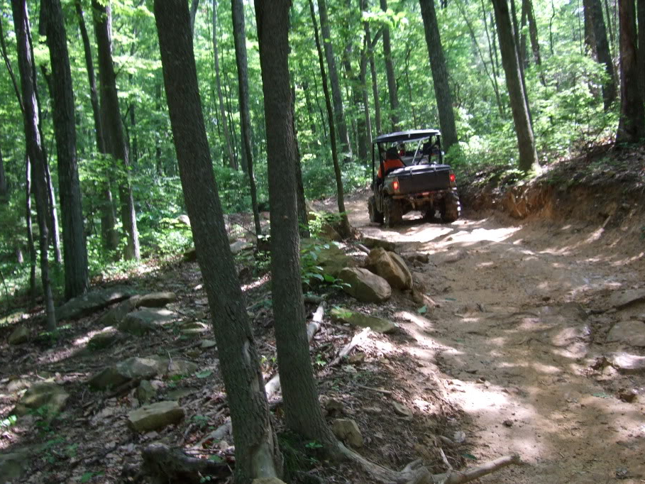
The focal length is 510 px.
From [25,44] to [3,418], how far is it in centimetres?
638

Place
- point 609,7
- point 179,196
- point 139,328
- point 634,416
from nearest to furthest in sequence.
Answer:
point 634,416
point 139,328
point 179,196
point 609,7

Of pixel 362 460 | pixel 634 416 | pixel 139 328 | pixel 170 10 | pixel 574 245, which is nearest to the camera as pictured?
pixel 170 10

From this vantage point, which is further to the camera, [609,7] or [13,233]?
[609,7]

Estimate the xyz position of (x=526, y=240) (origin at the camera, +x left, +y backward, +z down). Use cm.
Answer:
(-406, -1024, -4)

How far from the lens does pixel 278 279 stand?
3244 mm

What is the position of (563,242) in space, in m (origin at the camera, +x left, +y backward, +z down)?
(-4.44, -9.48, 0.01)

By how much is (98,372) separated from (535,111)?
703 inches

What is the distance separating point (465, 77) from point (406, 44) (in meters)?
3.83

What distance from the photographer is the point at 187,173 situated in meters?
2.72

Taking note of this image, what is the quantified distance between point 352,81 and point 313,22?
13.9 m

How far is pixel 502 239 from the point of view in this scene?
35.1 ft

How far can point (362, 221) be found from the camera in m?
16.1

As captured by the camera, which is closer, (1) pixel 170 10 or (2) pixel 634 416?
(1) pixel 170 10

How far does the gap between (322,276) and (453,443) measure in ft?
9.88

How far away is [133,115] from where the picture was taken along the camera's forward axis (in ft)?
97.9

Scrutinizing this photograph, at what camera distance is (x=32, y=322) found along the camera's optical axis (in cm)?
924

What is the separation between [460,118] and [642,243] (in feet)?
51.5

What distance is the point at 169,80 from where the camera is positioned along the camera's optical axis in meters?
2.67

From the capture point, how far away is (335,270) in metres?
7.02

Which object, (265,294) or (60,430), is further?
(265,294)

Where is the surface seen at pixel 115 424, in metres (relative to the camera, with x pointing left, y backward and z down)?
(1.93, -4.67, 1.69)

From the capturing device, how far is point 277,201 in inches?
126
